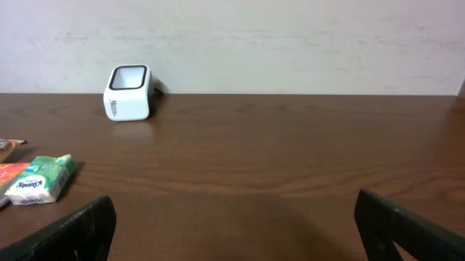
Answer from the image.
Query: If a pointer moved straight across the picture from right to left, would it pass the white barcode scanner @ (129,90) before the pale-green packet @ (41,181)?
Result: yes
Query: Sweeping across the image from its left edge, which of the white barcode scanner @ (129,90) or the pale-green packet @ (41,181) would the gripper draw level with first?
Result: the pale-green packet
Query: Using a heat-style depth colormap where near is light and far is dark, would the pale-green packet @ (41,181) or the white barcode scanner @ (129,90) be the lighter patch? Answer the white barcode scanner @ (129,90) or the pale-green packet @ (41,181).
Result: the pale-green packet
